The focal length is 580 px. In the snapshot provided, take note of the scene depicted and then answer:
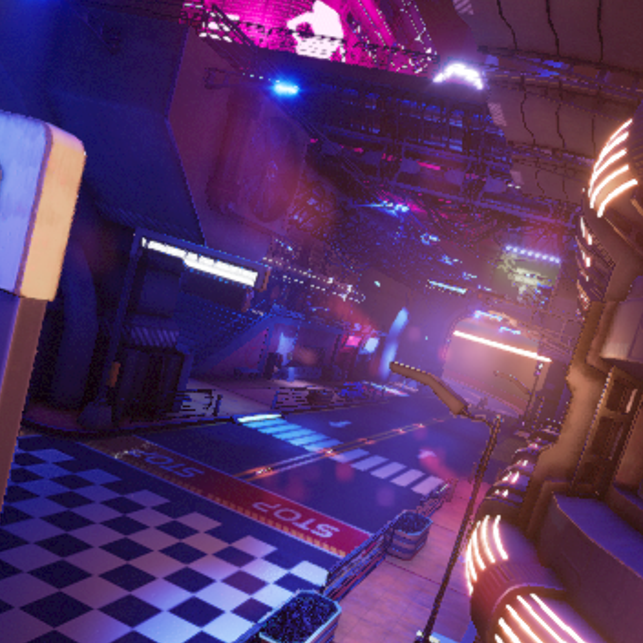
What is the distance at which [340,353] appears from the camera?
57342mm

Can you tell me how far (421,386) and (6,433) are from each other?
60.7 metres

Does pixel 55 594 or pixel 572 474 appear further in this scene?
pixel 55 594

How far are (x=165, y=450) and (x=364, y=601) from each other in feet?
36.0

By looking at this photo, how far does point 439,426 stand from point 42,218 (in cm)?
4363

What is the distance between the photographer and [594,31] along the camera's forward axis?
34.9 feet

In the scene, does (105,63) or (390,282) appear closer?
(105,63)

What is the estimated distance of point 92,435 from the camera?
21.4 metres

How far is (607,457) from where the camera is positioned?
6.32m

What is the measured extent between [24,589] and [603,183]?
39.9 feet

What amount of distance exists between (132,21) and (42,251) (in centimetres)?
1925

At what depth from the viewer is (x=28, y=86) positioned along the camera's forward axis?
2147 centimetres

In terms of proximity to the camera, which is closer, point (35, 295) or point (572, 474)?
point (35, 295)

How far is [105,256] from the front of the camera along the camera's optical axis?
25675mm

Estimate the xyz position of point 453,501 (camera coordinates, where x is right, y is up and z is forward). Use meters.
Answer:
(5.85, -7.95, 24.23)

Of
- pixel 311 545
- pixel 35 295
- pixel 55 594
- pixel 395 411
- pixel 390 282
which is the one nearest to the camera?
pixel 35 295

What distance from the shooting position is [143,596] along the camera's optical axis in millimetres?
12091

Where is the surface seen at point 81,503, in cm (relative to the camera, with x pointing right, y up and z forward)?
(-621, -491, 1588)

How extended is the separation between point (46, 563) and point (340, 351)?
45049 millimetres

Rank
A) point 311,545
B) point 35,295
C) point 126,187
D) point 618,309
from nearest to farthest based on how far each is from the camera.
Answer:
point 35,295, point 618,309, point 311,545, point 126,187

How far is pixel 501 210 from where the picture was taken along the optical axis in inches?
1237

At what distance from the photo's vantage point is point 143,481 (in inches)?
727

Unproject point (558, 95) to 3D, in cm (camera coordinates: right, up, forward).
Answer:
(545, 502, 1348)
